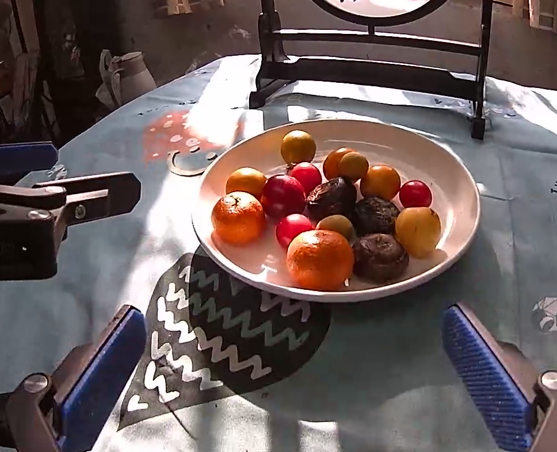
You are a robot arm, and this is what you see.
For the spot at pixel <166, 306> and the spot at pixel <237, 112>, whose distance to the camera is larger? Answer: spot at pixel <237, 112>
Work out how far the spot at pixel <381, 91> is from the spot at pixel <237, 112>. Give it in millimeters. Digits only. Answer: 245
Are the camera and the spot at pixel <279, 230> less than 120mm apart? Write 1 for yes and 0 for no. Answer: 0
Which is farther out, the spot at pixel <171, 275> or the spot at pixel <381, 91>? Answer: spot at pixel <381, 91>
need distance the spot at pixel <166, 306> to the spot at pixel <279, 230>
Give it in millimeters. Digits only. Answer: 110
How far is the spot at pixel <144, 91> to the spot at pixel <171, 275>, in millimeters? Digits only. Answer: 950
